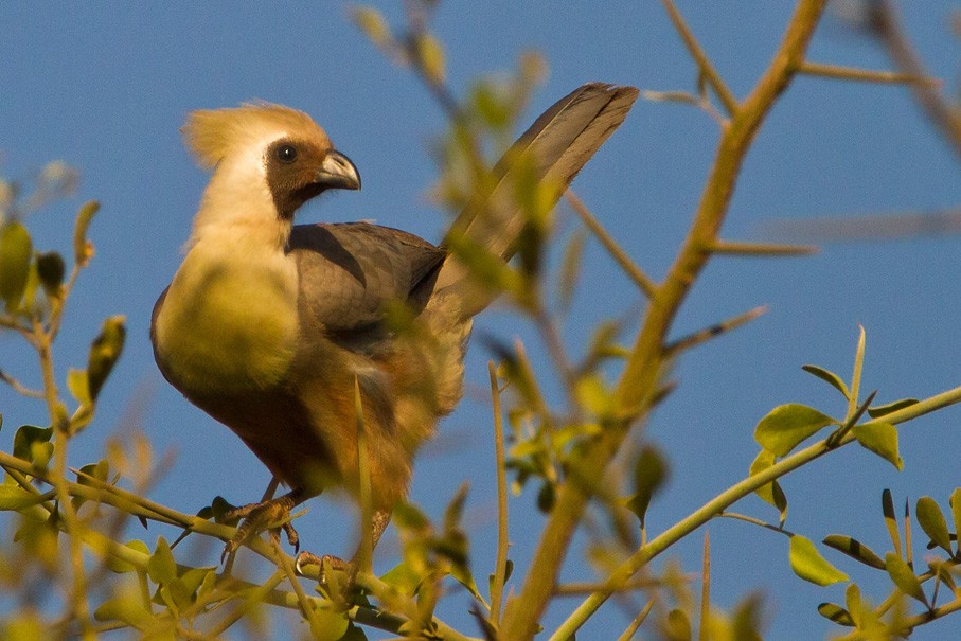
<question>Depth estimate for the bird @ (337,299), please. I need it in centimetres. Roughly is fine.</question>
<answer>101 centimetres</answer>
